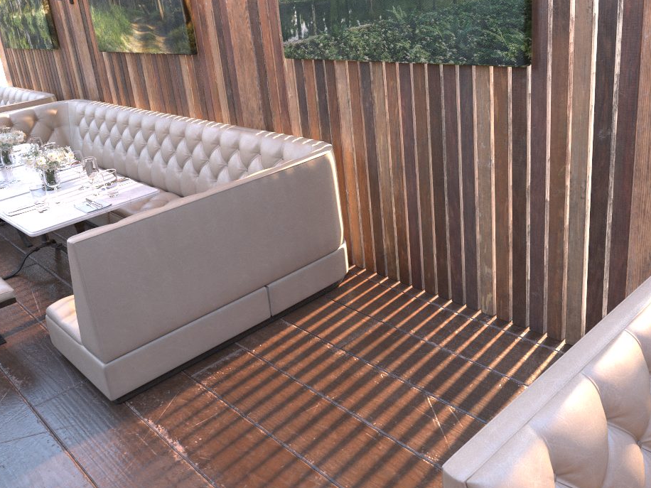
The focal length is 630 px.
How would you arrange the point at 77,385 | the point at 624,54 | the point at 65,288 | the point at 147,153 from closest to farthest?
the point at 624,54, the point at 77,385, the point at 65,288, the point at 147,153

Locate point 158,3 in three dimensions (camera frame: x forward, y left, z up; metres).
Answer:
(4.67, 1.28, 1.84)

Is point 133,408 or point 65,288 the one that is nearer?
point 133,408

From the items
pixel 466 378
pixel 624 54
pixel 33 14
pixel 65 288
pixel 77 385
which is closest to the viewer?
pixel 624 54

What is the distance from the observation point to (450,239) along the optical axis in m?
3.44

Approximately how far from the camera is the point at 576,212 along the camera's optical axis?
2.83 metres

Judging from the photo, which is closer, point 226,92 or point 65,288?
point 65,288

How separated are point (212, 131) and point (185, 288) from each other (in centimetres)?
174

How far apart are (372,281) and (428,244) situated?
0.51m

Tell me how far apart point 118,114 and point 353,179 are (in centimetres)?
278

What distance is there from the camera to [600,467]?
4.79 feet

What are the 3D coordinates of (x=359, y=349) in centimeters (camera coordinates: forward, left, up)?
(327, -18, -53)

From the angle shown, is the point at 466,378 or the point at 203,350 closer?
the point at 466,378

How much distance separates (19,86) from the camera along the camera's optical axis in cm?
801

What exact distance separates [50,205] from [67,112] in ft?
9.71

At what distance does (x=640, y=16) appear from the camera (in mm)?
2327

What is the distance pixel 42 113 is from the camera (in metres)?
6.21

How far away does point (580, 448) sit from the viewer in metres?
1.42

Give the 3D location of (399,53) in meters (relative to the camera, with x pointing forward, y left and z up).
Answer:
(3.14, -0.38, 0.97)

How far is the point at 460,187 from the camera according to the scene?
10.7ft

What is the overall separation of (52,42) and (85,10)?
92 cm

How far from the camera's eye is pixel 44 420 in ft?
9.82

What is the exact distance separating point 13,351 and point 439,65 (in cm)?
281
